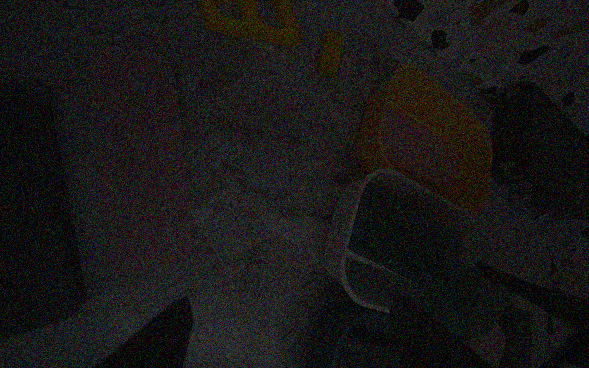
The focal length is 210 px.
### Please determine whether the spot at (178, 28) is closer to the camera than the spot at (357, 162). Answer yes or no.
Yes

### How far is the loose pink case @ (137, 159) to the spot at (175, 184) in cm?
4.3 cm

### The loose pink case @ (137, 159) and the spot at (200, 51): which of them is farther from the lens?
The spot at (200, 51)

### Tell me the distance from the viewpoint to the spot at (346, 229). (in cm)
24.4 cm

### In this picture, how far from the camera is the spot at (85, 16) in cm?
21.9 cm

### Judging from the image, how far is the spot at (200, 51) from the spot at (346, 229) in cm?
27.2 cm

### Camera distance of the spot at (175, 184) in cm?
22.4 cm

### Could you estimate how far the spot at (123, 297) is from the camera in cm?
21.5 cm

